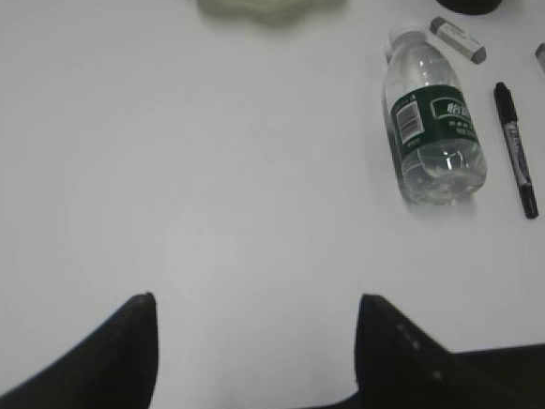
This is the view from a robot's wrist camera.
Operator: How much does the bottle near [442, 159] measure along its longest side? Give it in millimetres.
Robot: 163mm
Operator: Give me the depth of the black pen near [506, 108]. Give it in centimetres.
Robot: 41.8cm
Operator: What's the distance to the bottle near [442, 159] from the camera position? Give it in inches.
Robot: 13.5in
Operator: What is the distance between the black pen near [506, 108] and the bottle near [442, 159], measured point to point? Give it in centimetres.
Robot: 12.8cm
